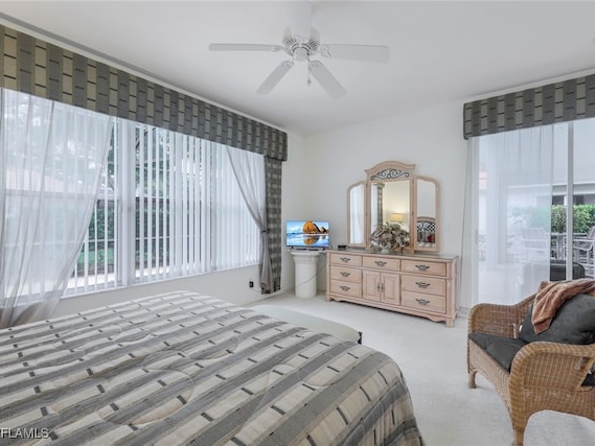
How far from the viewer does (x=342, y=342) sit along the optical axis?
1412 millimetres

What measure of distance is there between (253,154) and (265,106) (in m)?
0.74

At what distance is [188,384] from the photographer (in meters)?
1.06

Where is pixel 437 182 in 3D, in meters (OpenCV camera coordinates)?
(1.84, -0.53, 3.70)

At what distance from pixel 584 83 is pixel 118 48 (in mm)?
4299

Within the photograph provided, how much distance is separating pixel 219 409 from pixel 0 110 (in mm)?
2735

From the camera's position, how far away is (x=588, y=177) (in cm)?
276

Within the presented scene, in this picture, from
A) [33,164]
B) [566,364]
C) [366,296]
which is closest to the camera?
[566,364]

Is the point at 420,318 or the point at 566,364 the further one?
the point at 420,318

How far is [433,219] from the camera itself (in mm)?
3734

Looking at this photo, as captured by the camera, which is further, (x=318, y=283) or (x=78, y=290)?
(x=318, y=283)

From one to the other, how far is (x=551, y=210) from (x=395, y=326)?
2065mm

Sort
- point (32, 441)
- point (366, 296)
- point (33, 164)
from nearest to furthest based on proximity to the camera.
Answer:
point (32, 441) → point (33, 164) → point (366, 296)

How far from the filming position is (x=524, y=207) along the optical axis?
10.1 ft

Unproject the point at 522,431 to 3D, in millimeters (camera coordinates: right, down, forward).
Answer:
(1172, 1089, 1451)

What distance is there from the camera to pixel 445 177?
3.64m

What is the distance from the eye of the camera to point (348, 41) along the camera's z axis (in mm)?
2364

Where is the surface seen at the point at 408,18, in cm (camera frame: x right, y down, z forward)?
(80, -148, 205)

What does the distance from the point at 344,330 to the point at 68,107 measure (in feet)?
9.61

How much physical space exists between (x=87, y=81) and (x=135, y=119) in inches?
17.5

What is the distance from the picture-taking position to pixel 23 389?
1.06m

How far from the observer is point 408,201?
394cm

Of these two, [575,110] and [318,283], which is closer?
[575,110]
